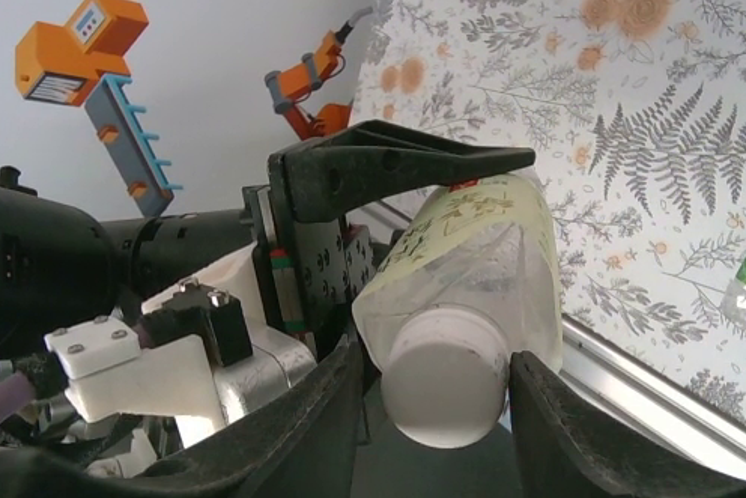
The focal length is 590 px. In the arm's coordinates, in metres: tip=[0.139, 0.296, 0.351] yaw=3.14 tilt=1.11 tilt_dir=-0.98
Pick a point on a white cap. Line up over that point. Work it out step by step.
White cap: at (438, 393)
Spot straight below the gripper: (433, 359)
Gap right in the image ≈ 0.008 m
Gap up in the image ≈ -0.006 m
Image right, in the arm's axes = (cos(yaw), sin(yaw)) = (cos(3.14), sin(3.14)) = (-1.000, 0.002)
Image up, in the arm's axes = (-sin(yaw), cos(yaw)) = (-0.002, -1.000)
Move = gap right · image right + gap up · image up = 0.008 · (-1.000, 0.002) + (-0.006) · (-0.002, -1.000) = (-0.008, 0.006) m
New position = tip + move = (0.139, 0.296) + (-0.008, 0.006) = (0.131, 0.302) m
Distance to move = √((-0.008)² + 0.006²) = 0.010 m
Lined up already (within 0.02 m)? 0.010 < 0.02, so yes
